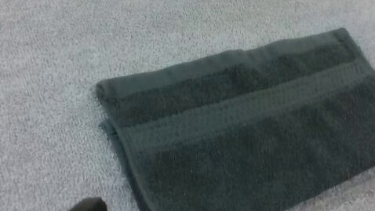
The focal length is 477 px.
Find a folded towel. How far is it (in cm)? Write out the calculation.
Location: (257, 135)
Opposite edges: (239, 50), (297, 203)
Size in the image = sqrt((297 - 239)^2 + (203 - 50)^2) = 164 px
Physical size ≈ 14.6 cm
Distance = focal length * physical size / size in the image = 477 * 14.6 / 164 = 42.5 cm
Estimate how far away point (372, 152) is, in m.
0.450
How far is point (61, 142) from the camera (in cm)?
35.2
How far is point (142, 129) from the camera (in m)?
0.375
